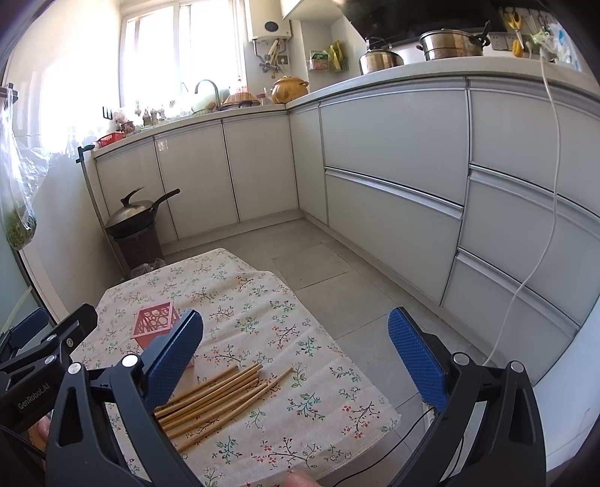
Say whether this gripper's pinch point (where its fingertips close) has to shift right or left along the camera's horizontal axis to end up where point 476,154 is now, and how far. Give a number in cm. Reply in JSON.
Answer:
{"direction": "right", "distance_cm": 41.1}

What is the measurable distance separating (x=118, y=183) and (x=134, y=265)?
0.49 metres

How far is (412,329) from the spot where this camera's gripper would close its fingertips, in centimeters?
6.5

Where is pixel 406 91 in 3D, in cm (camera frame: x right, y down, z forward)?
(30.9, -43.9, 48.5)

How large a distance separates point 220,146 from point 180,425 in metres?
1.29

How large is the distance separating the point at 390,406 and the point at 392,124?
2.327 feet

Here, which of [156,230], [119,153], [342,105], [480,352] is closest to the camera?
[480,352]

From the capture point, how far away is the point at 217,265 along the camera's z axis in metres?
0.63

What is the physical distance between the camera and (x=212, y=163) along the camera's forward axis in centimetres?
120.6

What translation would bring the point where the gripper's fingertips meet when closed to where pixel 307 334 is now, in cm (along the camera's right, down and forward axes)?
(1.9, 11.8, 26.2)

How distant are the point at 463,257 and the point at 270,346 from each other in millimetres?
522

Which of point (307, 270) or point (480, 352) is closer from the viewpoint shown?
point (480, 352)

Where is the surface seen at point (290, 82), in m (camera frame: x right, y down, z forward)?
(-0.036, -0.977, 1.113)

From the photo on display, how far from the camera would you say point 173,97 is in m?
1.37

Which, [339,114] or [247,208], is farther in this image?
[247,208]

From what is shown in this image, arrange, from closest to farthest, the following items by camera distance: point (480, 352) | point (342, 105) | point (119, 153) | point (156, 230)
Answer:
point (480, 352) → point (342, 105) → point (119, 153) → point (156, 230)

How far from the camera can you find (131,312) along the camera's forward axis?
0.46m

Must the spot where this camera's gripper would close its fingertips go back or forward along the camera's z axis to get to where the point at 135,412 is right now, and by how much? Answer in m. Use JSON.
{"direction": "back", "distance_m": 0.089}

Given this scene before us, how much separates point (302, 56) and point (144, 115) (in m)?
1.31

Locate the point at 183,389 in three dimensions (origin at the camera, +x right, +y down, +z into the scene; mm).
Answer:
(-187, 234, 296)

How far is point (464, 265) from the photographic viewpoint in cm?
49.8

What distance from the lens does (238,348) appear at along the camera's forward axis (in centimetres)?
37.5

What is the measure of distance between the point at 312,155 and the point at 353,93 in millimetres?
481

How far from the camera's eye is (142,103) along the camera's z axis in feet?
4.23

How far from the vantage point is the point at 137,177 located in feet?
3.43

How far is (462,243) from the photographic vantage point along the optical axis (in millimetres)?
489

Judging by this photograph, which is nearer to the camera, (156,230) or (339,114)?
(339,114)
